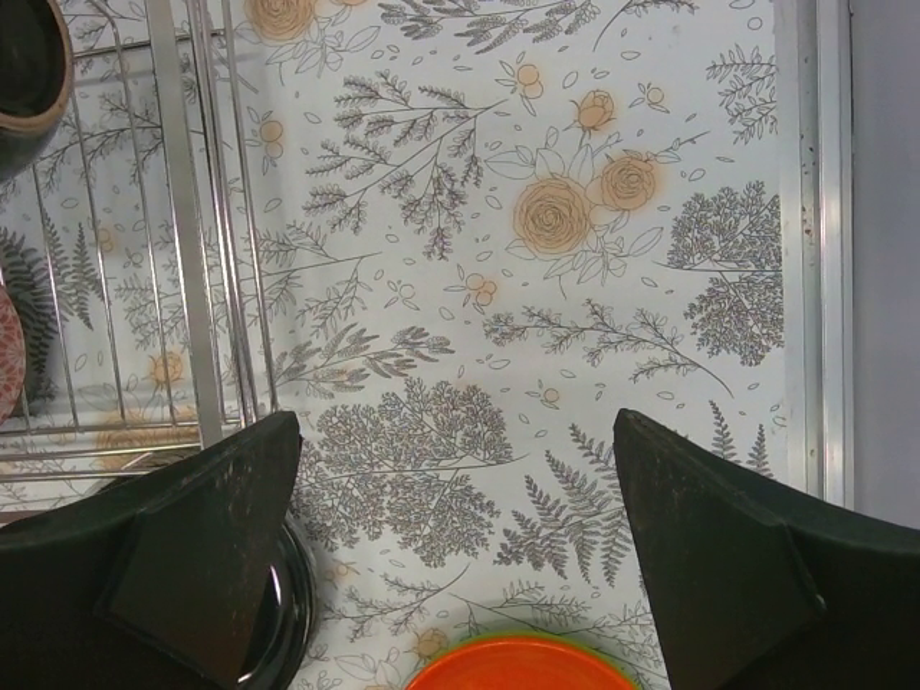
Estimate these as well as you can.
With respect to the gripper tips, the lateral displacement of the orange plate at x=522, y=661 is 3.5 centimetres to the right.
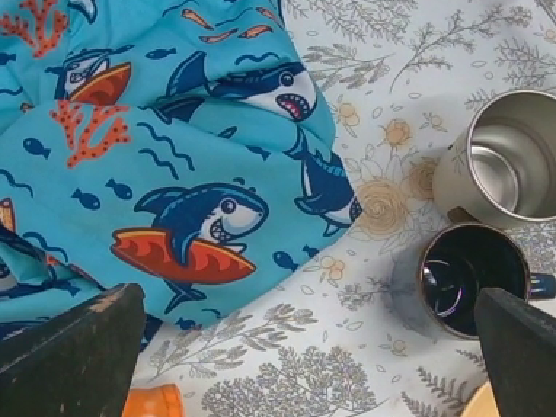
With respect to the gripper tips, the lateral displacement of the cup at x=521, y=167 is 14.2 centimetres to the right.
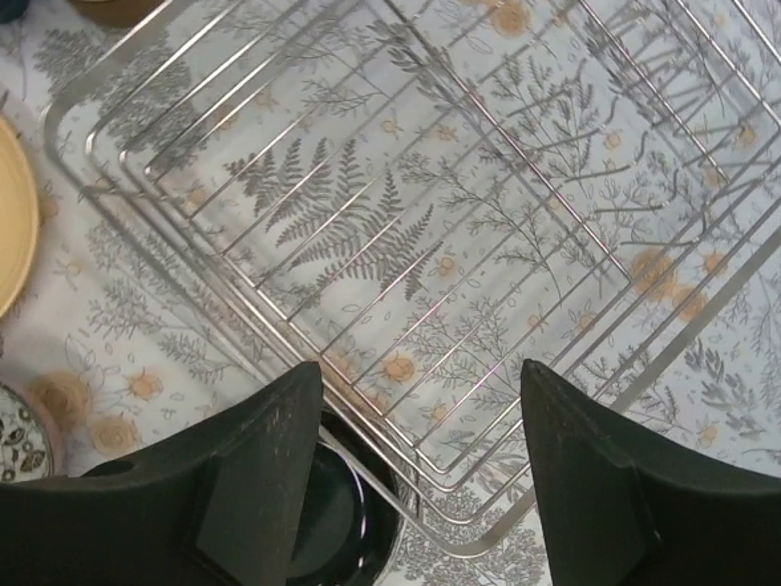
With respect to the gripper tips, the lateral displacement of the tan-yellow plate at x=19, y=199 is 25.8 centimetres to the left.
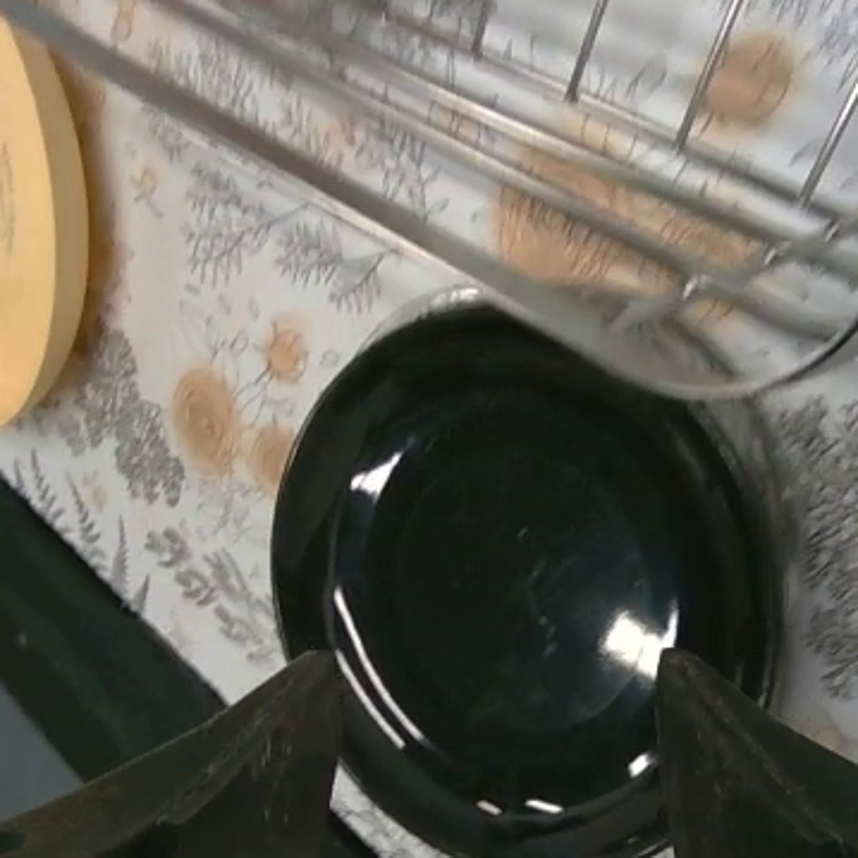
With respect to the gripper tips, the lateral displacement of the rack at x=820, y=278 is 7.0 centimetres to the right.
